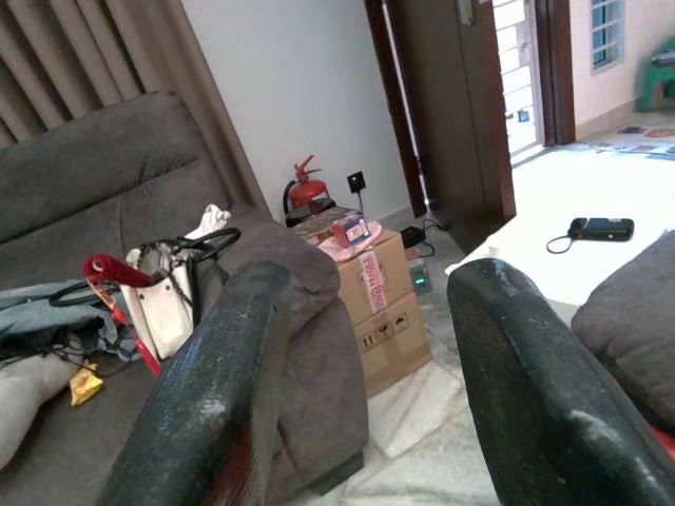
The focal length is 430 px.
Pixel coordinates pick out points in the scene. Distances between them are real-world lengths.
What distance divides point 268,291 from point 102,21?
148.0 centimetres

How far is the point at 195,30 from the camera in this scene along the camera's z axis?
4.723 feet

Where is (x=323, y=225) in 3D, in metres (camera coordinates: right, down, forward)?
(-0.049, -0.071, 1.184)

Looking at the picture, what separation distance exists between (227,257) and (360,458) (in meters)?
0.543

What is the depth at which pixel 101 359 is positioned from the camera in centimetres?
86.3

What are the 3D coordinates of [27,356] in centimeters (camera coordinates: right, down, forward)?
(-56.0, 19.1, 76.5)

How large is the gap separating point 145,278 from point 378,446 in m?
0.662

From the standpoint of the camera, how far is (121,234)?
1061 mm

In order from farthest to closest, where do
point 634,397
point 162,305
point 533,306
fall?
point 162,305
point 634,397
point 533,306

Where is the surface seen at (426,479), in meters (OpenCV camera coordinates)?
(0.185, 0.494, 0.920)

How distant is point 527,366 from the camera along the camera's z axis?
65mm

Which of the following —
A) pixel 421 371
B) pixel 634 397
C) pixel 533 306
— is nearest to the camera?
pixel 533 306

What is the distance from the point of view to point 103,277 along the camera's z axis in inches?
23.74

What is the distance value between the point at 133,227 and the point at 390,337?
71.6 cm

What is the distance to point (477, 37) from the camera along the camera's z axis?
0.987 metres

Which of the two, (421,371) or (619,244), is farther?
(421,371)

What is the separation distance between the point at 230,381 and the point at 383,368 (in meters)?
1.133

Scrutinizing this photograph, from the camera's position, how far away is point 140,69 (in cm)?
129.0

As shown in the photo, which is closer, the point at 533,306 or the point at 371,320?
the point at 533,306

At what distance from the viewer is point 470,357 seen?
0.092 meters

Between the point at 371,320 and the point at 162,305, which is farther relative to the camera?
the point at 371,320

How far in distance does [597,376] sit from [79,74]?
60.55 inches

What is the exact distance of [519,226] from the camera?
3.500ft
